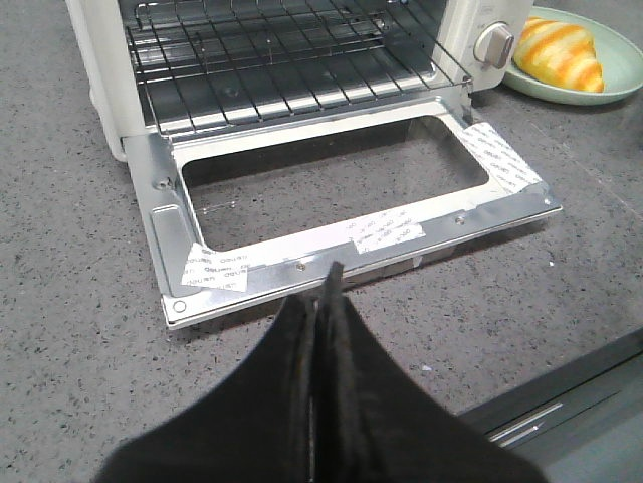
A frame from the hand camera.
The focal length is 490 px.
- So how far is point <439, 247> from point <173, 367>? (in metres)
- 0.185m
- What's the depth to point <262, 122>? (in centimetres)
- 39.4cm
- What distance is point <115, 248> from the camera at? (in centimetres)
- 34.8cm
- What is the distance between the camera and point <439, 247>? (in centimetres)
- 33.3cm
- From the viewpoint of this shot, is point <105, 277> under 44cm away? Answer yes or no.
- Yes
